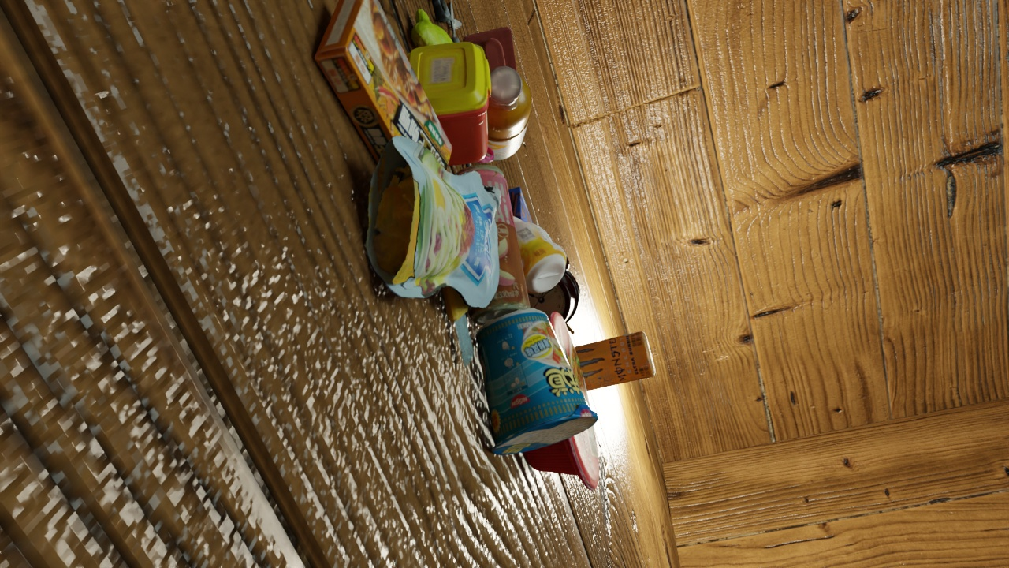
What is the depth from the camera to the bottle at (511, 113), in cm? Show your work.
Edge pixels: (510, 66), (502, 160)
True size across the view: about 10.3 cm
Size in the image = sqrt((510 - 502)^2 + (160 - 66)^2) = 94 px
Focal length: about 720 px
Distance = focal length * true size / size in the image = 720 * 10.3 / 94 = 78.9 cm
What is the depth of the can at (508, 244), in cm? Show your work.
Edge pixels: (487, 164), (501, 316)
True size across the view: about 14.6 cm
Size in the image = sqrt((501 - 487)^2 + (316 - 164)^2) = 153 px
Distance = focal length * true size / size in the image = 720 * 14.6 / 153 = 68.7 cm
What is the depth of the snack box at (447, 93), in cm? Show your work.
Edge pixels: (435, 44), (480, 161)
True size across the view: about 11.0 cm
Size in the image = sqrt((480 - 435)^2 + (161 - 44)^2) = 125 px
Distance = focal length * true size / size in the image = 720 * 11.0 / 125 = 63.4 cm
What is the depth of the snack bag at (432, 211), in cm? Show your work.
Edge pixels: (407, 137), (407, 298)
True size across the view: about 12.2 cm
Size in the image = 298 - 137 = 161 px
Distance = focal length * true size / size in the image = 720 * 12.2 / 161 = 54.6 cm
